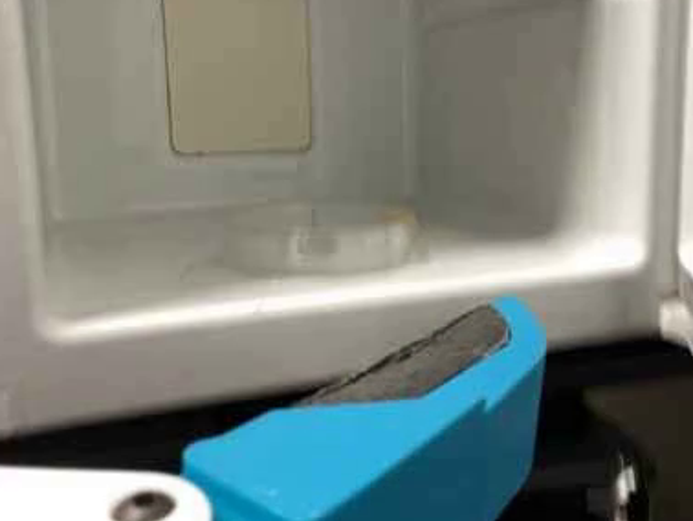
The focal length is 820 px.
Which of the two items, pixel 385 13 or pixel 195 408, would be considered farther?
pixel 385 13

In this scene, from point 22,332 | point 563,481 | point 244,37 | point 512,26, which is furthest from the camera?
point 244,37

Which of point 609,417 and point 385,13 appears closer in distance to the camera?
point 609,417

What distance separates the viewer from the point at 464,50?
52.6 centimetres

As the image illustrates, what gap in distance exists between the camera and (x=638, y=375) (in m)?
0.372

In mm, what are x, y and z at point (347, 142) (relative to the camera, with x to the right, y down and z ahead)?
(1, -86, 599)

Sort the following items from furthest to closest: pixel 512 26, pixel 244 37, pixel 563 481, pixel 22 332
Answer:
pixel 244 37
pixel 512 26
pixel 563 481
pixel 22 332

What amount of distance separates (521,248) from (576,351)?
0.096 meters

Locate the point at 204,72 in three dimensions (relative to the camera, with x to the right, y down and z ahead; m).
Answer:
(-0.095, -0.126, 0.555)

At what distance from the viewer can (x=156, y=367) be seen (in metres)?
0.322

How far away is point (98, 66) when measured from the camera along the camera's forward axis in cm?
53.3

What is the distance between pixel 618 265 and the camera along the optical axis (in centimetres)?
36.8

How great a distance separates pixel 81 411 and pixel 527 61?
0.962ft

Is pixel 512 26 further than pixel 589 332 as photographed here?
Yes

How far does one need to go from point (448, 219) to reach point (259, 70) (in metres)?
0.165

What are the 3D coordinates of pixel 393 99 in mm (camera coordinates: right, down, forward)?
(34, -118, 601)

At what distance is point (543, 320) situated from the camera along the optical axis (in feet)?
1.186

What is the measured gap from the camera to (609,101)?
382 mm

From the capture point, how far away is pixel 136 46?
1.764ft

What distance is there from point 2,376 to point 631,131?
277mm

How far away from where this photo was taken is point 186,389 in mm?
327

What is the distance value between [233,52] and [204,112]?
45 mm

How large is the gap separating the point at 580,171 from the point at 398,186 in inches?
8.58
